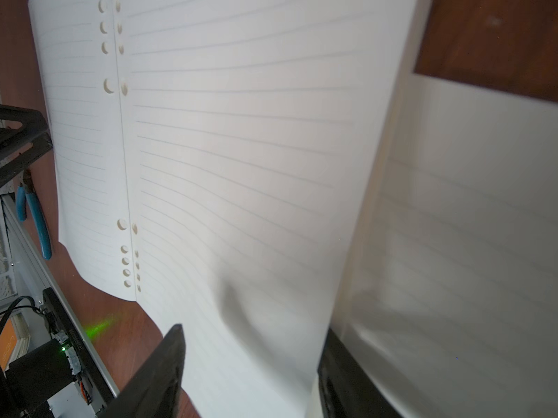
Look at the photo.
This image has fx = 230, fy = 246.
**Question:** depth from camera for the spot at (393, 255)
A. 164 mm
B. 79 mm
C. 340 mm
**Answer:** B. 79 mm

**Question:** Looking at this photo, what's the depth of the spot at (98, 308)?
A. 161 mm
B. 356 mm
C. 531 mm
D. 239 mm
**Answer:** D. 239 mm

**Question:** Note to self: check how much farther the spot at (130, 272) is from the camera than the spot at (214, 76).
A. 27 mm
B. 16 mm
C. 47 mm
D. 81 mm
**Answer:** D. 81 mm

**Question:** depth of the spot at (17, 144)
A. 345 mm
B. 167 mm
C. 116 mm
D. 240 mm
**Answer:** B. 167 mm

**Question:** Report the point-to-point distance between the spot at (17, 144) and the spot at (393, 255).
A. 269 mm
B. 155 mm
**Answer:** A. 269 mm

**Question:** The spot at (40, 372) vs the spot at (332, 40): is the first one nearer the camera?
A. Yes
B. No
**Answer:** B. No

